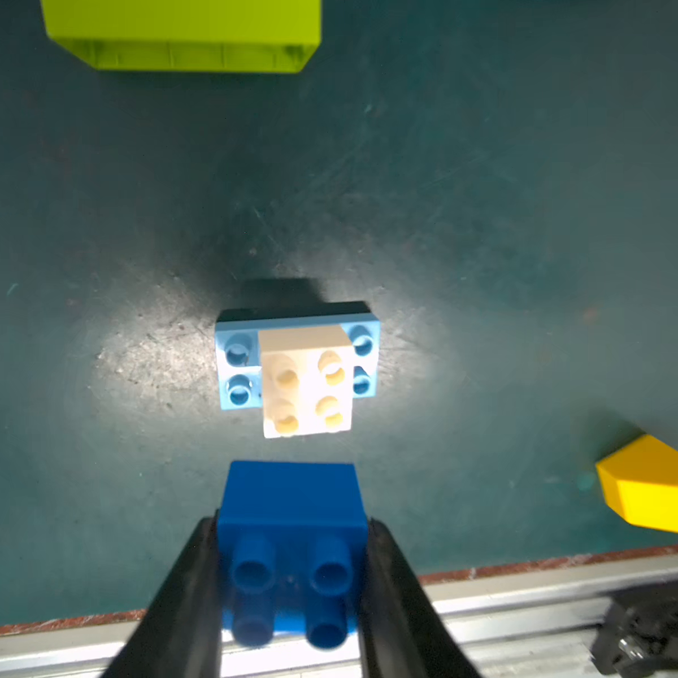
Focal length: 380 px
What is the current distance between the fingertips and the blue square lego brick near x=293, y=516?
a. 7.3 cm
b. 3.6 cm
c. 2.5 cm
d. 5.1 cm

c.

